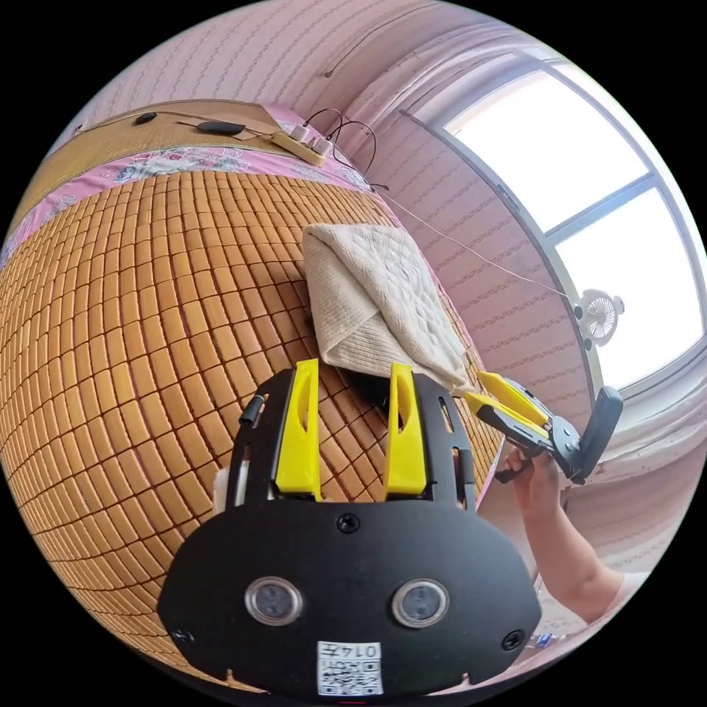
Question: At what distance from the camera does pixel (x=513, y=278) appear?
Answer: About 0.823 m

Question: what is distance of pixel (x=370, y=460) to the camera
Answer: About 0.281 m

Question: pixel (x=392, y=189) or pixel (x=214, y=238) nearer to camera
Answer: Pixel (x=214, y=238)

